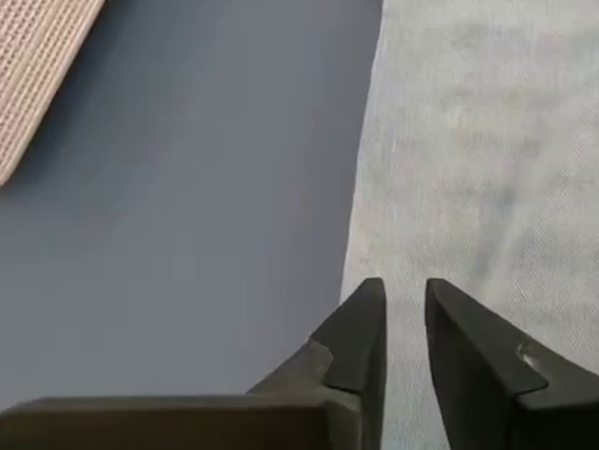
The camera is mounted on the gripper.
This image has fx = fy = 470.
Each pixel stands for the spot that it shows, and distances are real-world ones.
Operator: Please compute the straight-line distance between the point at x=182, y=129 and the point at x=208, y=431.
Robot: It comes to 233 mm.
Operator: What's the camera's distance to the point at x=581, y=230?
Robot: About 168 mm.
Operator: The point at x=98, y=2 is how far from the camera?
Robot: Estimated at 279 mm.
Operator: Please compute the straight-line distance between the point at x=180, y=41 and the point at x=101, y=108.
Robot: Approximately 59 mm.
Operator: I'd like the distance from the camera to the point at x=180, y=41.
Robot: About 273 mm from the camera.
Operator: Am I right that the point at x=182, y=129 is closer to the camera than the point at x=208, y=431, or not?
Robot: No
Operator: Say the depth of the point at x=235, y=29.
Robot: The depth is 262 mm.
